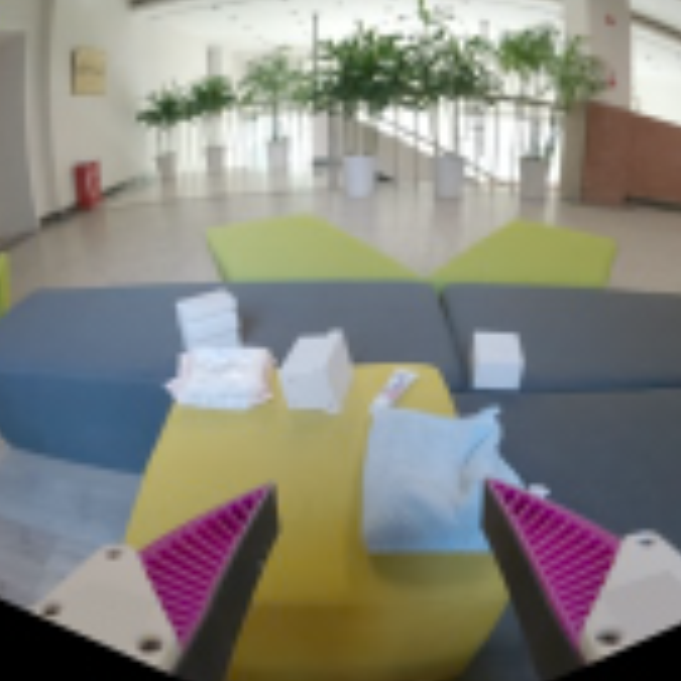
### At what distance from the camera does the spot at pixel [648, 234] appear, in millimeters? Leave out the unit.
3160

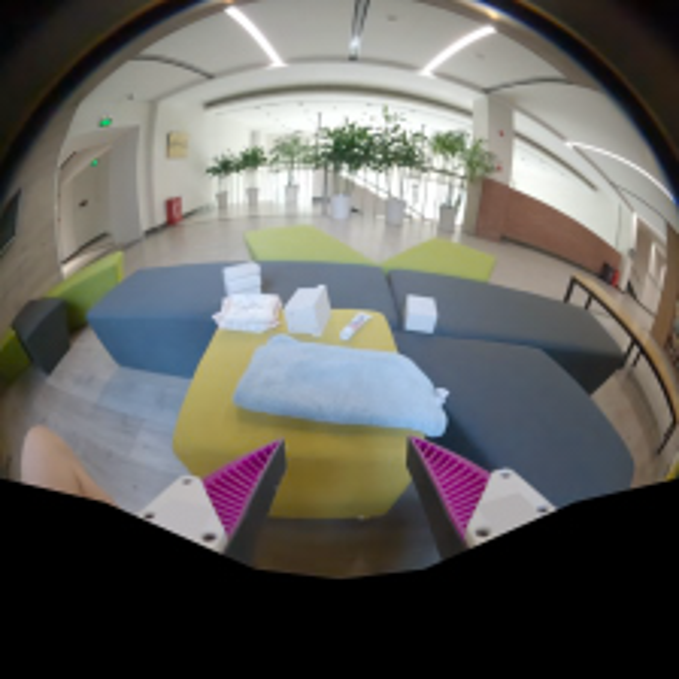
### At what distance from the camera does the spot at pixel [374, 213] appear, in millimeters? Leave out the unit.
4636

